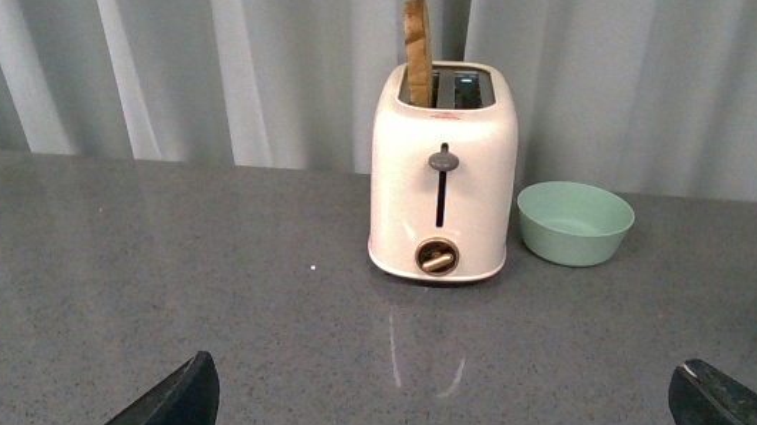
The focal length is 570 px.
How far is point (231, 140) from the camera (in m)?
0.780
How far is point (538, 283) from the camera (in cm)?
55.8
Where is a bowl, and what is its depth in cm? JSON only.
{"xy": [576, 220], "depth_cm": 65.6}
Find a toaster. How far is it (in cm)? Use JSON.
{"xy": [441, 176], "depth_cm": 47.2}
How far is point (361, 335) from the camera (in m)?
0.486
